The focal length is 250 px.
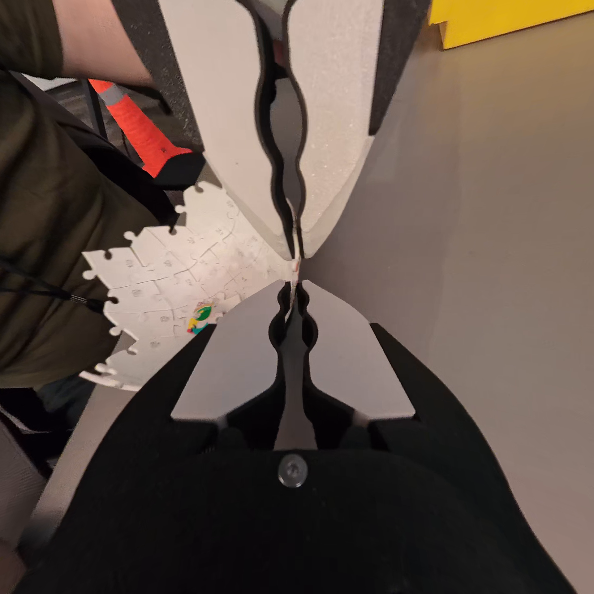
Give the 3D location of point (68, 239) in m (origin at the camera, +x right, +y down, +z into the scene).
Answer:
(-0.268, -0.068, 0.292)

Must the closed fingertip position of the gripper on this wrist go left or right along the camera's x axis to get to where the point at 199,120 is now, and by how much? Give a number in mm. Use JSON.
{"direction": "left", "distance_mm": 32}

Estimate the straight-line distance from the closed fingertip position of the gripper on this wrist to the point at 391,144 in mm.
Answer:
180

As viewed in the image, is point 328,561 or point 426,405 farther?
point 426,405

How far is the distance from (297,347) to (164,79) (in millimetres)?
147

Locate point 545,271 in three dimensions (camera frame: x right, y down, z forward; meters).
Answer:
(0.151, -0.015, 0.151)

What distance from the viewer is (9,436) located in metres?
0.342

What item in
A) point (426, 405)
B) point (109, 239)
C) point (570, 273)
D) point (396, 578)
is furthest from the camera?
point (109, 239)

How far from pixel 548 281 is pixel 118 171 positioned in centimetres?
67.7

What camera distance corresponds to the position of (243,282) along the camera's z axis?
18.5 cm

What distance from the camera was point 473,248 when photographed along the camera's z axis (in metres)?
0.169

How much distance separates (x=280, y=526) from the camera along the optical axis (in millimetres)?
43

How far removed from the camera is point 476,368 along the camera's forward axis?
14.0 centimetres

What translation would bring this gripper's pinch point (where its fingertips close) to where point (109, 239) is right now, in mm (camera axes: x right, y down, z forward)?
(-248, -69, 187)

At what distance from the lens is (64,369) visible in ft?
1.107

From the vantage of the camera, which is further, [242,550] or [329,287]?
[329,287]

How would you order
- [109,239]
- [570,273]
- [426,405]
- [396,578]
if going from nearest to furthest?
1. [396,578]
2. [426,405]
3. [570,273]
4. [109,239]

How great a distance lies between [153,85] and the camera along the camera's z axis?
0.993 ft

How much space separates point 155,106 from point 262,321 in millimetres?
2821

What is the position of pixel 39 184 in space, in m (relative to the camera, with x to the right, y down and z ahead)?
(-0.269, -0.118, 0.261)

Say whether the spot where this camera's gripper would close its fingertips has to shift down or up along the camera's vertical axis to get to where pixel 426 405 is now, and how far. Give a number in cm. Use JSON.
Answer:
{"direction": "down", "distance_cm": 3.6}

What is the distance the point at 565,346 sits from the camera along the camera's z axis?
134mm

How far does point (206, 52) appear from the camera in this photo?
0.249ft

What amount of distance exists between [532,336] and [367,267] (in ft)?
0.333

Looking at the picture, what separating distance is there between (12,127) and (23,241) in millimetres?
108

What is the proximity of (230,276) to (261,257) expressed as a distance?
0.029 m

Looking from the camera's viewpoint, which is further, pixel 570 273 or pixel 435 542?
pixel 570 273
